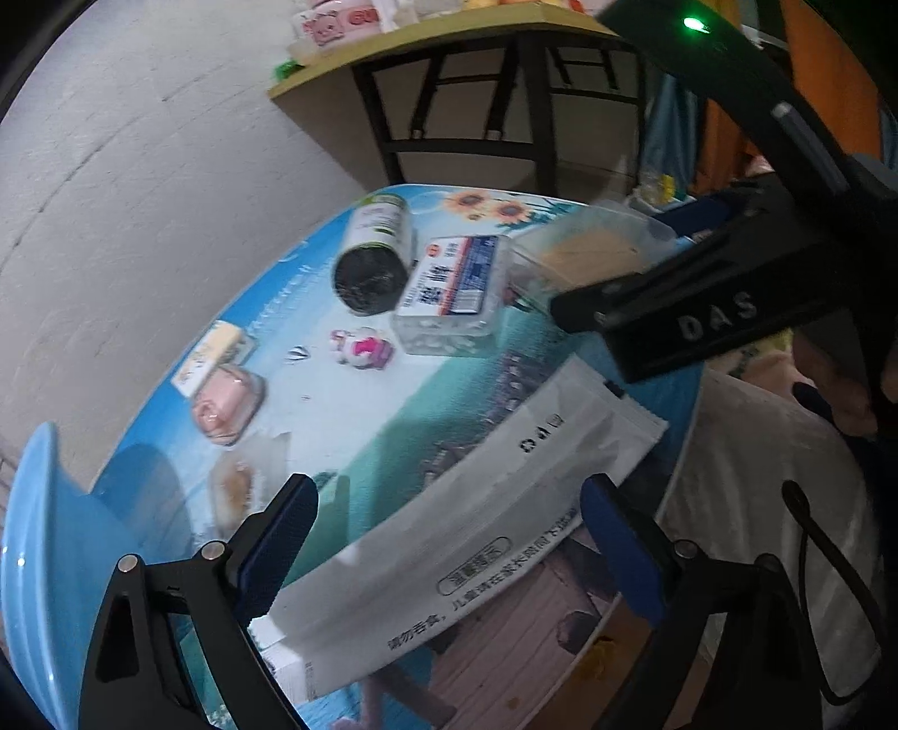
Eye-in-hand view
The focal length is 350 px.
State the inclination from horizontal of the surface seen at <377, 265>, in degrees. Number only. 84
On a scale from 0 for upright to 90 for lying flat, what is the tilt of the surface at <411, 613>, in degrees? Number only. 84
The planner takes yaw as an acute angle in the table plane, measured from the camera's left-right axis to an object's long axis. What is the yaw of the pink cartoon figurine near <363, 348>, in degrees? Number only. 34
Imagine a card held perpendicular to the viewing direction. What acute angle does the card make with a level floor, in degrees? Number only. 41
